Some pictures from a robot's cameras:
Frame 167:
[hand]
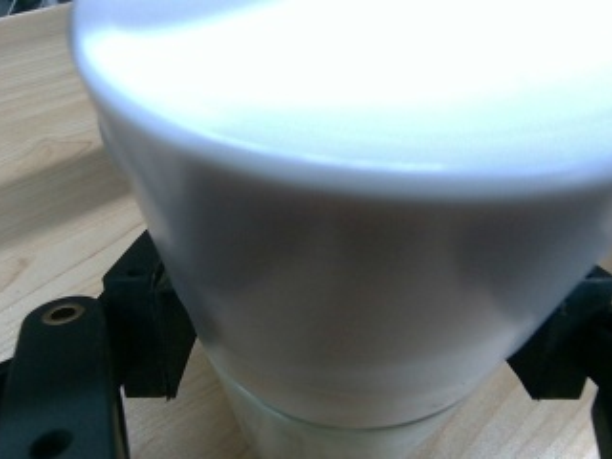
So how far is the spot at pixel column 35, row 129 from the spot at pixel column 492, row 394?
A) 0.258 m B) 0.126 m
A

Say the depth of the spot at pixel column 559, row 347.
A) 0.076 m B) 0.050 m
A

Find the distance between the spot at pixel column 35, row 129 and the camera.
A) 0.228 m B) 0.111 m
A

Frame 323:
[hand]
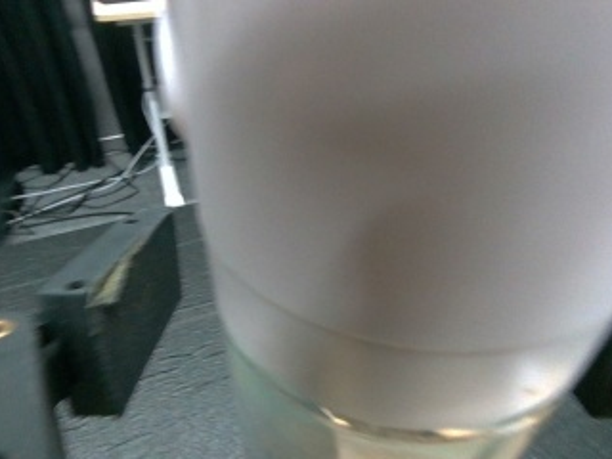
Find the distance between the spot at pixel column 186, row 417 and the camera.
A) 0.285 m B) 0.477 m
A

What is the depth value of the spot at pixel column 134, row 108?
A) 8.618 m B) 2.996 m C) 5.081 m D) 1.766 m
D

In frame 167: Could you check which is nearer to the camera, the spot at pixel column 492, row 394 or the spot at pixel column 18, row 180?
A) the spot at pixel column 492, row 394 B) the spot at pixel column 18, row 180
A

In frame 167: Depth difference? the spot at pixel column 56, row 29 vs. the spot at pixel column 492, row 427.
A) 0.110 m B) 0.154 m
B

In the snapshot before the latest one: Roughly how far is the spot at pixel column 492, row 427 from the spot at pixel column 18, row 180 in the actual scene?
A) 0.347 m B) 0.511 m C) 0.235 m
C

